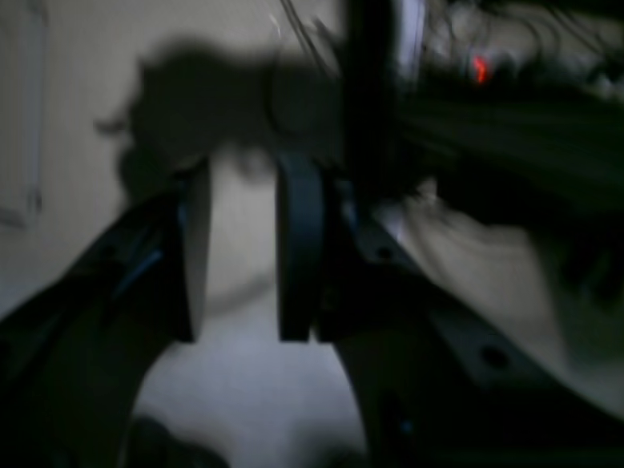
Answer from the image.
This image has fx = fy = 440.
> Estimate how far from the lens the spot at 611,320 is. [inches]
11.0 in
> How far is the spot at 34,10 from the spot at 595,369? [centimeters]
38.4 cm
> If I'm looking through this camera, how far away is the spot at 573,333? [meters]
0.281 m
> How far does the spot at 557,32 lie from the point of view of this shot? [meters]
0.227 m
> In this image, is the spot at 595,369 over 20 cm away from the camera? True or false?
True
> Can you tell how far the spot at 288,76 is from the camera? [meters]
0.230 m
